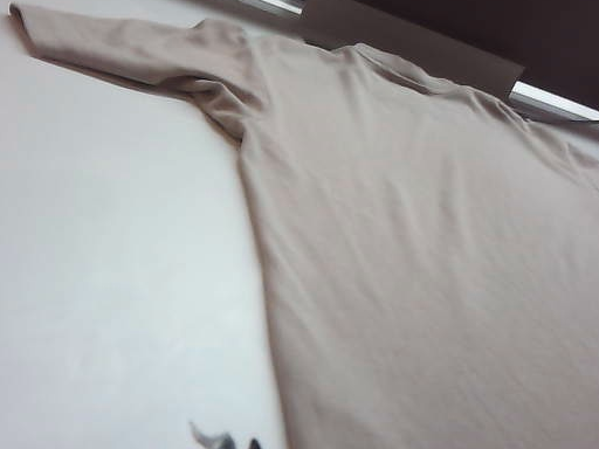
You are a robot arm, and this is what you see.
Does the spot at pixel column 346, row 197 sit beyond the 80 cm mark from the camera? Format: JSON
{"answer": false}
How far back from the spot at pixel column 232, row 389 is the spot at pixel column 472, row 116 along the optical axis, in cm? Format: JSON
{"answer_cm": 43.9}
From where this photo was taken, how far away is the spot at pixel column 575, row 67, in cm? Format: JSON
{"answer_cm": 87.7}
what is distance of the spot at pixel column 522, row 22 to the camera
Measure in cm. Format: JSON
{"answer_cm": 81.2}
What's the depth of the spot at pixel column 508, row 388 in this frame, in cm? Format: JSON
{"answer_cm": 34.9}
